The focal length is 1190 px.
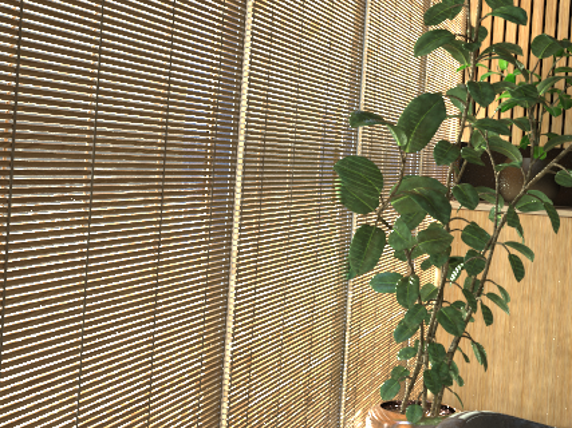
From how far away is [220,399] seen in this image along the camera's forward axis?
10.9 ft

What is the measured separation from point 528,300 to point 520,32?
1723 mm

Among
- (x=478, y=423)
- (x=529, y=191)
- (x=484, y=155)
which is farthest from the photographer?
(x=484, y=155)

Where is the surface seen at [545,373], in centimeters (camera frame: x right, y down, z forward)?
(149, 92, 674)

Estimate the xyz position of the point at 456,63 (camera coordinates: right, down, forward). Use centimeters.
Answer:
(103, -91, 713)

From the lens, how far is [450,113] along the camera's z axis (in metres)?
7.03

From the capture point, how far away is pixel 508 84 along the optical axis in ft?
18.7

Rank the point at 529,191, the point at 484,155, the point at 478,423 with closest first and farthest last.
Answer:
the point at 478,423 → the point at 529,191 → the point at 484,155

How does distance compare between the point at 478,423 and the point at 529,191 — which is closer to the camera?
the point at 478,423

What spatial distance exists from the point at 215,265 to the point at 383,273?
70.7 inches

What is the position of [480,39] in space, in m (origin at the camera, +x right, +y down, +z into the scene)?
(0.77, -0.70, 4.67)

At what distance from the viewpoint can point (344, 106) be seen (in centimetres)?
452

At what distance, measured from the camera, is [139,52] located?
8.58ft

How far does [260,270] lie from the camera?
11.8ft

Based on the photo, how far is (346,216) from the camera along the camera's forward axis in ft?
15.2

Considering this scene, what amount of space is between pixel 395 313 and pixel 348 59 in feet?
5.62

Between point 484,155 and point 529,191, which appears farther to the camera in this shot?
point 484,155

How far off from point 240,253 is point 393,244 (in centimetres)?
126

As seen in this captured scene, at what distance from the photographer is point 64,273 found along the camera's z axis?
2.36m

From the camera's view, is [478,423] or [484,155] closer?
[478,423]

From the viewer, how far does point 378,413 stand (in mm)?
5047

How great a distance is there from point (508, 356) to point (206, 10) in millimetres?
4301

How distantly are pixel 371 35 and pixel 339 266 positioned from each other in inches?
39.1
